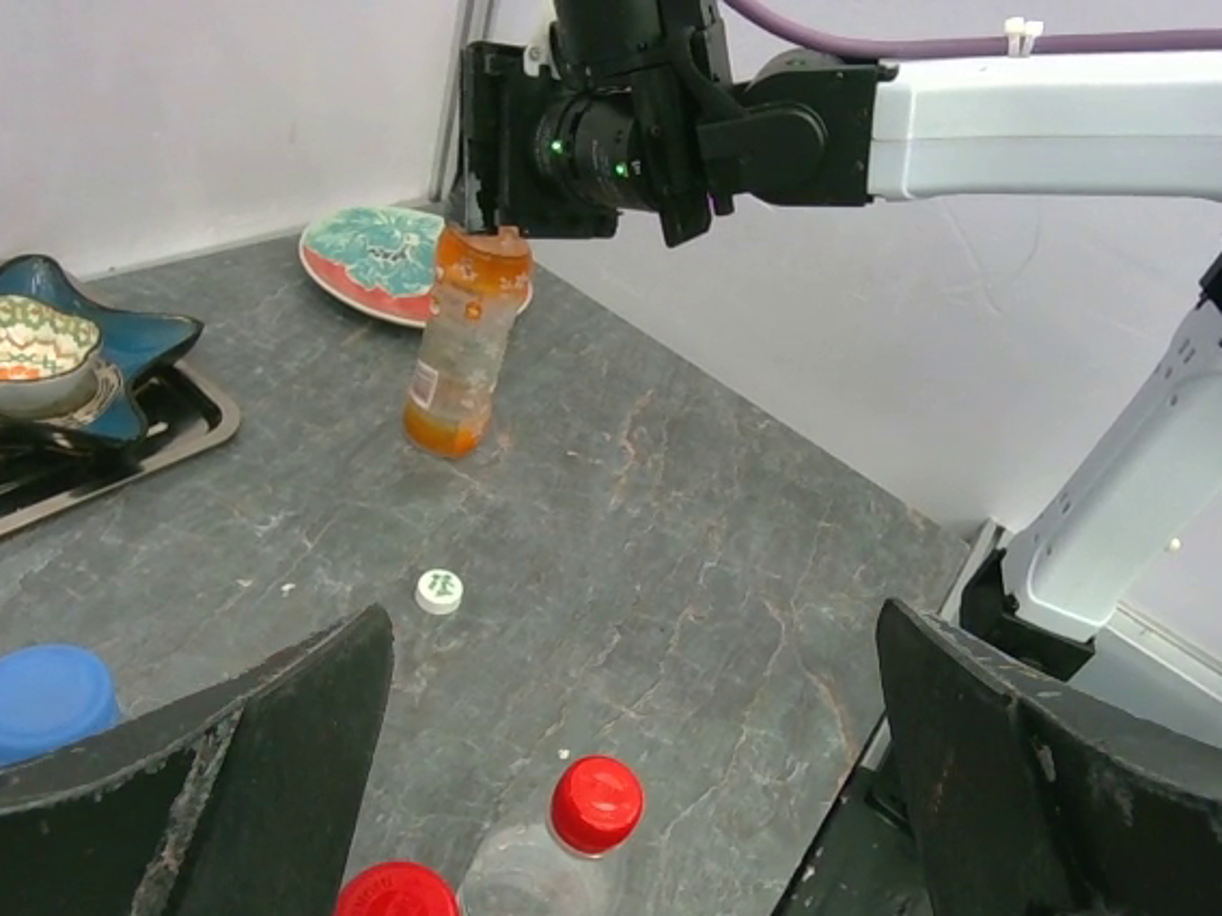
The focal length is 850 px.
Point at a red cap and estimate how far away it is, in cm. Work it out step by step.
Position in the image: (595, 809)
Edges: (576, 847), (619, 760)
Size in the image = √((619 - 576)² + (847 - 760)²) = 97 px
Real size ≈ 3.3 cm
Distance = focal length × real size / size in the image = 850 × 3.3 / 97 = 28.9 cm
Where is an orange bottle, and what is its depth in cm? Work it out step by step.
Position in the image: (481, 270)
Edges: (426, 332), (504, 348)
Size in the image = √((504 - 426)² + (348 - 332)²) = 80 px
Real size ≈ 5.5 cm
Distance = focal length × real size / size in the image = 850 × 5.5 / 80 = 58.4 cm
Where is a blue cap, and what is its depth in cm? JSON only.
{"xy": [44, 699], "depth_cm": 21.8}
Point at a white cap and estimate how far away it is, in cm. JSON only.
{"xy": [438, 591], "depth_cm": 55.5}
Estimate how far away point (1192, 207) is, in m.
0.650
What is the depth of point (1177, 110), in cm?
33.6
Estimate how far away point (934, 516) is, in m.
0.879
